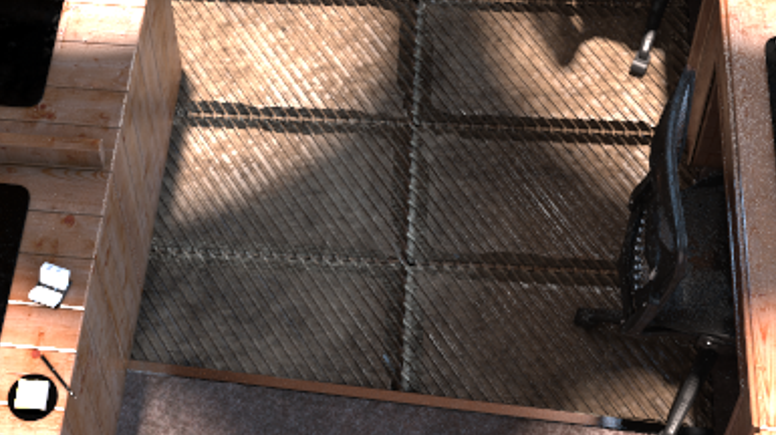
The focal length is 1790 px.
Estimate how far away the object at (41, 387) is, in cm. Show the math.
Opposite edges: (57, 369), (15, 417)
Real span ≈ 16.3 cm
Apparent span = √((57 - 15)² + (417 - 369)²) = 64 px
Depth = focal length · real span / apparent span = 1790 · 16.3 / 64 = 455.9 cm
